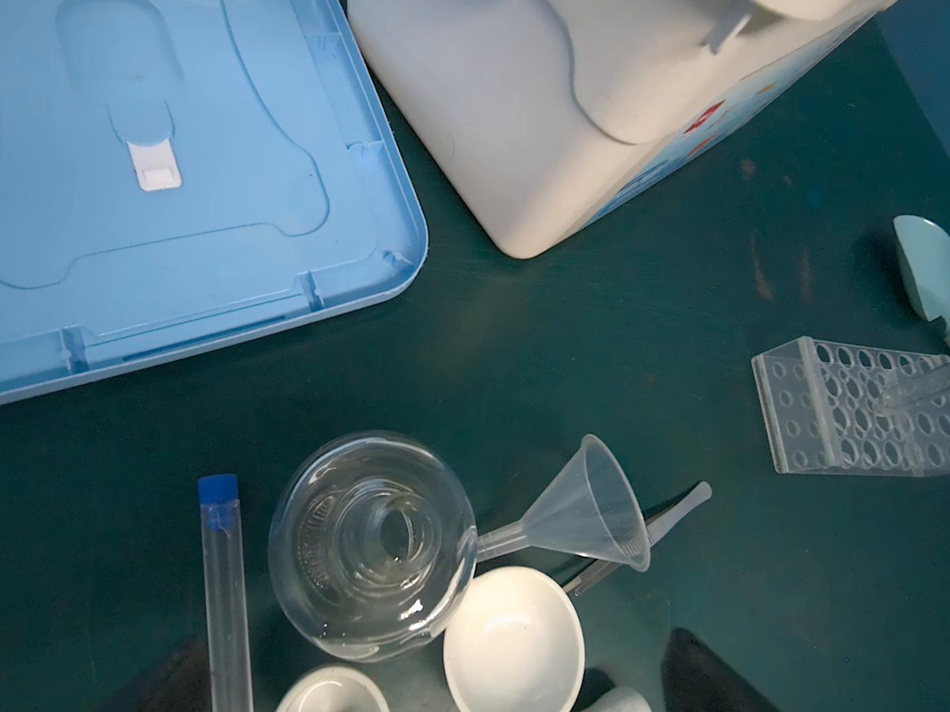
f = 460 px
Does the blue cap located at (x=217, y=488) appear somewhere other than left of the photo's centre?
no
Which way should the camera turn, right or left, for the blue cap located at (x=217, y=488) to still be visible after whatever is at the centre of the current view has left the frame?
left
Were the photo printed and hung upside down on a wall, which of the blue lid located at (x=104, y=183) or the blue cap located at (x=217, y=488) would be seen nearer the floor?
the blue lid
